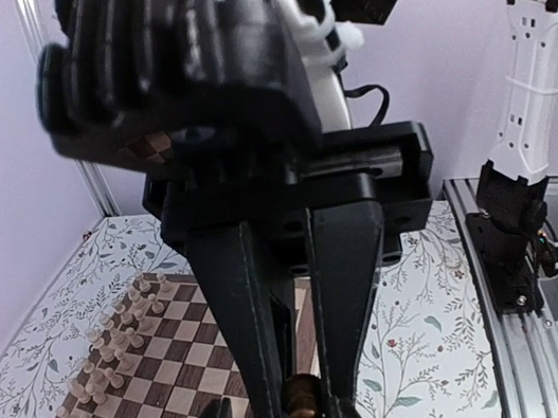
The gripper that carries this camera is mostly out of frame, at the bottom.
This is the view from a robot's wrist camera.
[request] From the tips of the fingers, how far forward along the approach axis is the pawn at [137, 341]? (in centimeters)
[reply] 25.0 cm
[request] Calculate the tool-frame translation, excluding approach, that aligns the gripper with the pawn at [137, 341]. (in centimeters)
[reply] left: 17.7 cm, down: 21.3 cm
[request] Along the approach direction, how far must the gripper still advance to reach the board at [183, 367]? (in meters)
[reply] 0.213 m
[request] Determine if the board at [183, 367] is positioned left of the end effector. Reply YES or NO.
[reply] YES
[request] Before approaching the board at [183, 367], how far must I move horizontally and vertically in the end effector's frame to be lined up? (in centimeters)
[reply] left: 10.8 cm, down: 21.5 cm
